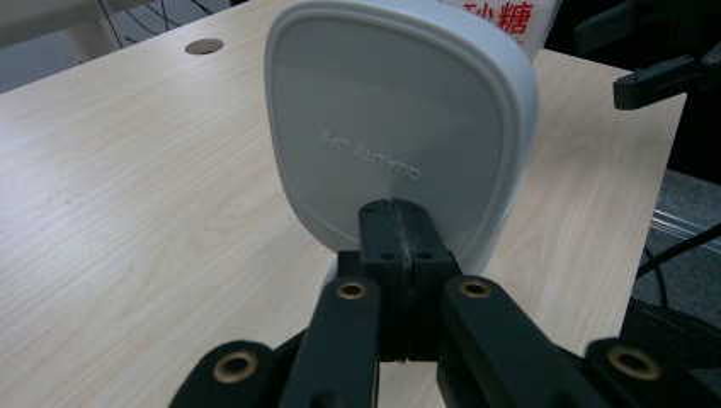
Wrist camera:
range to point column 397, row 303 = 8.2 cm
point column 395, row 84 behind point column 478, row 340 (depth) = 3.1 cm
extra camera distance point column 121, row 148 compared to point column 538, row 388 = 28.0 cm
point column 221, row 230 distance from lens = 26.6 cm
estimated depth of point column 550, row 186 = 30.1 cm
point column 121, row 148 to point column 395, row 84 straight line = 32.8 cm
